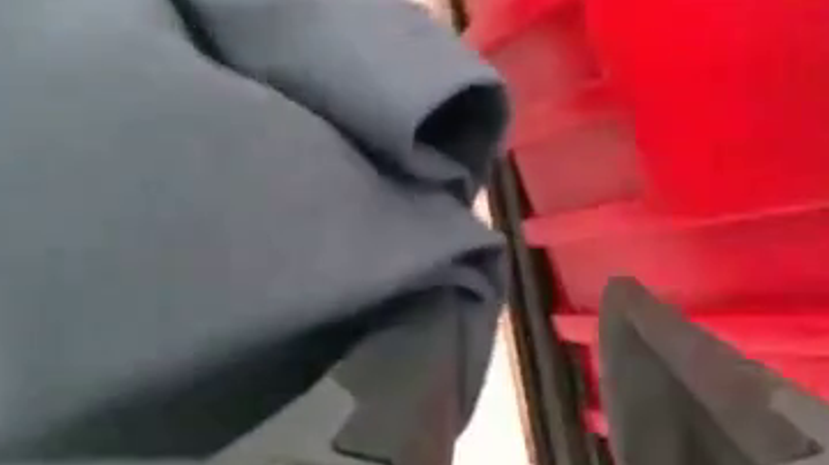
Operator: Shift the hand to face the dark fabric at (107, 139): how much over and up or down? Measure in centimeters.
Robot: left: 6.1 and up: 2.5
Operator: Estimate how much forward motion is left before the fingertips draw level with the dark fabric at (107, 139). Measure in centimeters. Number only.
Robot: 0.6
